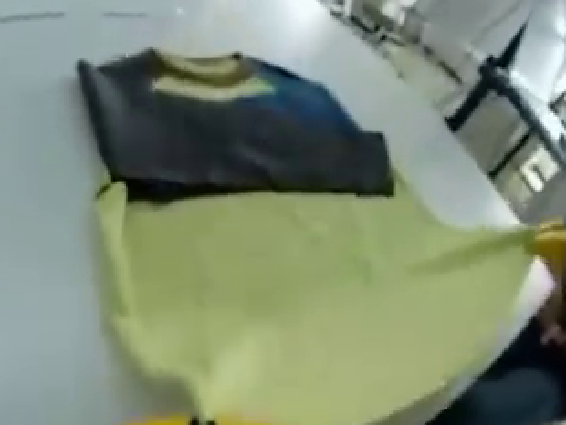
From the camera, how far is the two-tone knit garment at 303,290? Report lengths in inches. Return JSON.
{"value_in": 10.6}
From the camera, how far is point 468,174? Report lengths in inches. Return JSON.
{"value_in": 22.9}
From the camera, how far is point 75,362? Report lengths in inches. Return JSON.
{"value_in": 7.0}
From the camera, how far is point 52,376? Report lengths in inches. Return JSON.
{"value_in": 6.5}
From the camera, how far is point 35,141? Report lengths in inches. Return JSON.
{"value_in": 10.1}
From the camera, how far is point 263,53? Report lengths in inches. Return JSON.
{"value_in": 20.4}
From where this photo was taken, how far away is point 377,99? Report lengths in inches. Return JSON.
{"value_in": 23.0}
